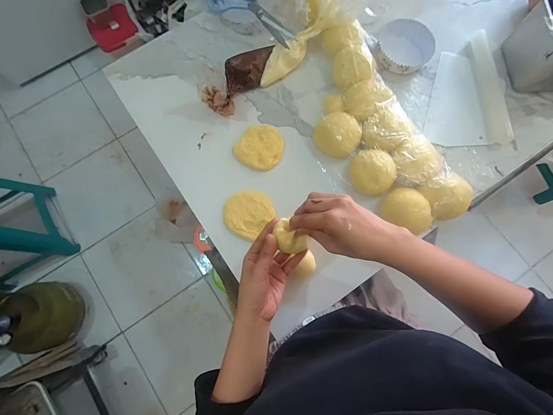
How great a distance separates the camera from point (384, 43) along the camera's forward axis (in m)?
0.563

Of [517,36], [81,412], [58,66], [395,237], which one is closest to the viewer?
[395,237]

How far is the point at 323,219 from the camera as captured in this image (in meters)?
0.307

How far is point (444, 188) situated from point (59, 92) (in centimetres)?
170.5

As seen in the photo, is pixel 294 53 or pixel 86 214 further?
pixel 86 214

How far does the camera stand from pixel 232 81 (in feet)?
1.692

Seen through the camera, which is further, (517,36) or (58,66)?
(58,66)

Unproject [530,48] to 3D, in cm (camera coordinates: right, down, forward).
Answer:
(42.1, -26.4, 47.5)

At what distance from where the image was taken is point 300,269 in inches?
17.57

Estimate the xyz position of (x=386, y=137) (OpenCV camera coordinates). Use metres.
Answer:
(0.177, -0.111, 0.458)

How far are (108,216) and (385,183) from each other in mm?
1389

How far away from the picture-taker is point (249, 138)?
0.502 m

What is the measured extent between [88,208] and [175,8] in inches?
38.52

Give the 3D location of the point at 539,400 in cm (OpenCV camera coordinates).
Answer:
(16.7, 12.3, 18.2)

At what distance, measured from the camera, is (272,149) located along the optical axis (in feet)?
1.630

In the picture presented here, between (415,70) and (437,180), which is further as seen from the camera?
(415,70)

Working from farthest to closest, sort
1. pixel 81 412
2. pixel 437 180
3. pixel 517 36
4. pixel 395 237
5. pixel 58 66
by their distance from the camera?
1. pixel 58 66
2. pixel 81 412
3. pixel 517 36
4. pixel 437 180
5. pixel 395 237

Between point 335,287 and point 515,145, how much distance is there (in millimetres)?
408

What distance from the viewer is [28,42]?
1.242 m

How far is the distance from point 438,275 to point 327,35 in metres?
0.443

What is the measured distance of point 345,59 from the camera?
1.624 ft

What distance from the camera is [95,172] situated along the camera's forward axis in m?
1.355

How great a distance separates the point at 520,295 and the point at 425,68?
427 millimetres
